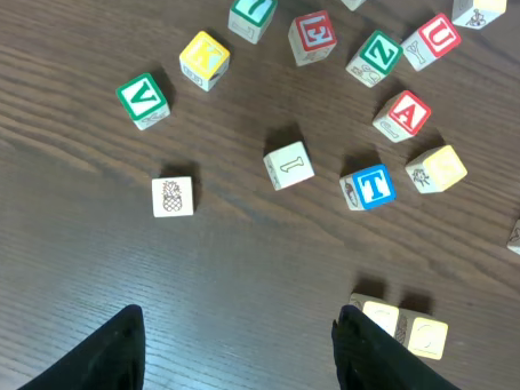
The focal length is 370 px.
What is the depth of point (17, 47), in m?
0.315
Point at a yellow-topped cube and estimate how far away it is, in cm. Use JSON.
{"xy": [205, 56], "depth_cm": 29.6}
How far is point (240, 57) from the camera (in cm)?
33.0
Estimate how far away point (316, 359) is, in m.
0.323
